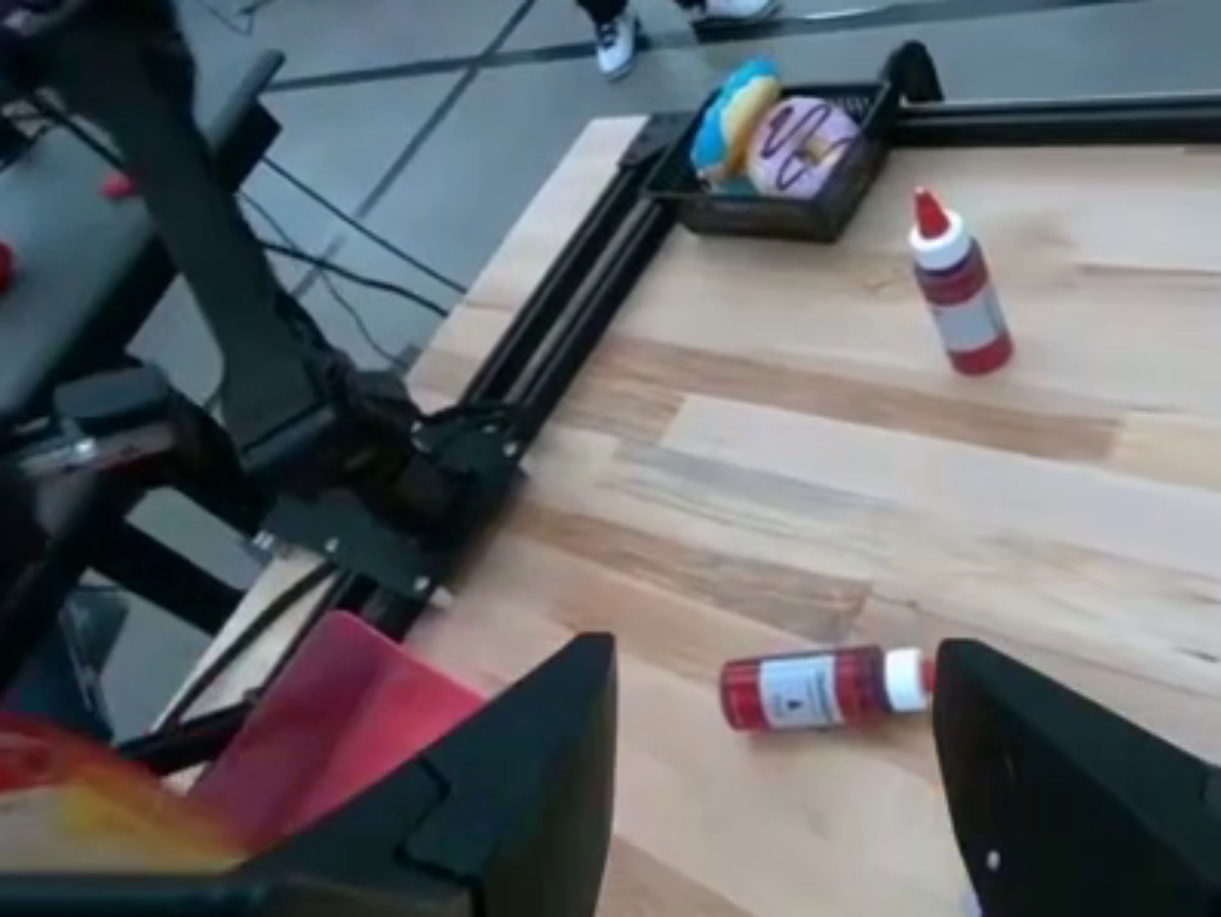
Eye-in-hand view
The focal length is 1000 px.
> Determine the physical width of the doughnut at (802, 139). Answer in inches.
Looks like 2.2 inches.
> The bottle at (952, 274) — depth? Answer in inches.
Roughly 19.8 inches.
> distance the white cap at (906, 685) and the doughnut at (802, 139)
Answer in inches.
I get 15.3 inches.
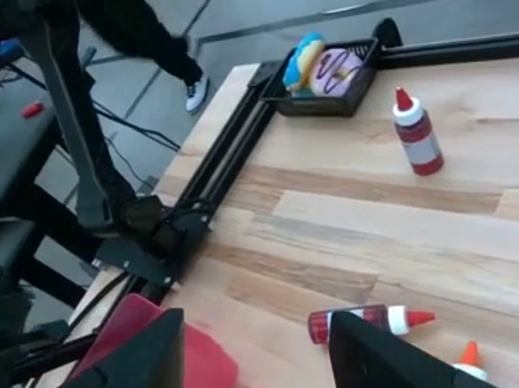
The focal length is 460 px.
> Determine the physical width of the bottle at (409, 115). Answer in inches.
Looks like 1.3 inches.
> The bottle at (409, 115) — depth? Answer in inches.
Roughly 18.6 inches.
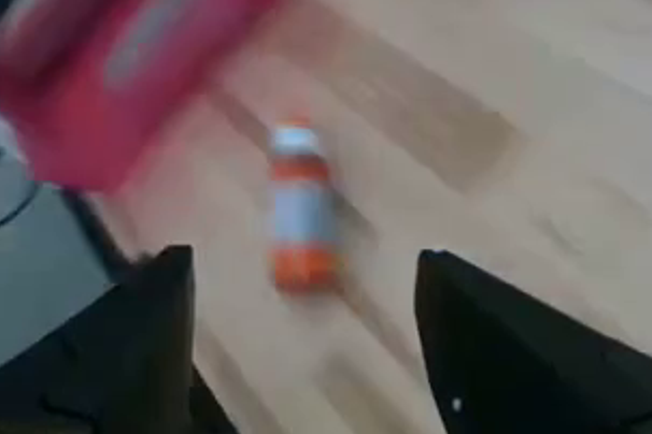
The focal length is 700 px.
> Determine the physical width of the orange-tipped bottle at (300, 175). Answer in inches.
Looks like 1.3 inches.
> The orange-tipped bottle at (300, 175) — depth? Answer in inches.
Roughly 16.0 inches.
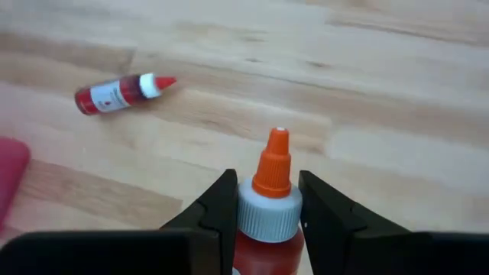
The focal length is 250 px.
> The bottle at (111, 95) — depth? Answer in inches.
Roughly 11.0 inches.
